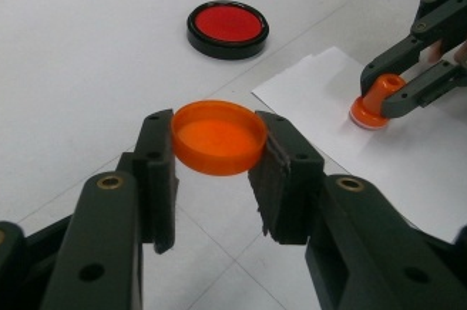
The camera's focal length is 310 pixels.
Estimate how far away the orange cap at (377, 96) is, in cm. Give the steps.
Physical size ~ 3.7 cm
Opposite edges: (363, 127), (389, 74)
Size in pixels = sqrt((389 - 363)**2 + (127 - 74)**2) = 59 px
Depth = focal length * physical size / size in pixels = 310 * 3.7 / 59 = 19.4 cm
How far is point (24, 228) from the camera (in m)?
0.162
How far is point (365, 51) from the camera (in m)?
0.269
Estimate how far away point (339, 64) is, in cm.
25.6
